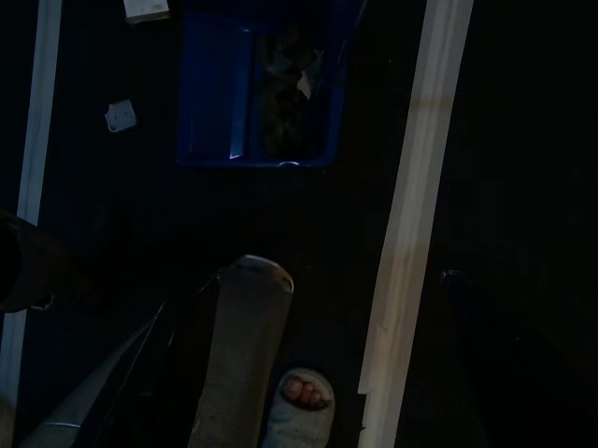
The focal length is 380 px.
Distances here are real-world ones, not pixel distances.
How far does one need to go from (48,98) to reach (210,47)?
0.268 m

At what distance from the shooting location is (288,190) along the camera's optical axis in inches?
22.92

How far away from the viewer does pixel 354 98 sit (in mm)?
579

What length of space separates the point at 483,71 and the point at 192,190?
1.607 ft

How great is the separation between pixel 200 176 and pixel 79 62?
257 millimetres

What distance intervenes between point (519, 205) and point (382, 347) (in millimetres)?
311

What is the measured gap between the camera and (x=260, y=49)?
0.538m

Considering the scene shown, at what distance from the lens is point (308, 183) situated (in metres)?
0.582

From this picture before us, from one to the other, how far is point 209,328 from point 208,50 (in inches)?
22.13

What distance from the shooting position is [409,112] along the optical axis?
1.902ft

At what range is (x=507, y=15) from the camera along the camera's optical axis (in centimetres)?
57.6

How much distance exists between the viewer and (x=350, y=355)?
23.42 inches

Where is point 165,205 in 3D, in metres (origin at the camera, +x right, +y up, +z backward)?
(-0.205, 0.022, -0.587)

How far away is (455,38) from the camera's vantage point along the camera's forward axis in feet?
1.883

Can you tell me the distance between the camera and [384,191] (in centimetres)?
58.6

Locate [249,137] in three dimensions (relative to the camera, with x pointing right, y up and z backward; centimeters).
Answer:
(-7.3, 12.5, -57.0)

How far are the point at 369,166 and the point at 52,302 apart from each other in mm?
453

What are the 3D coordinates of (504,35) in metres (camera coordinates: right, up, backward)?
(0.322, 0.287, -0.578)
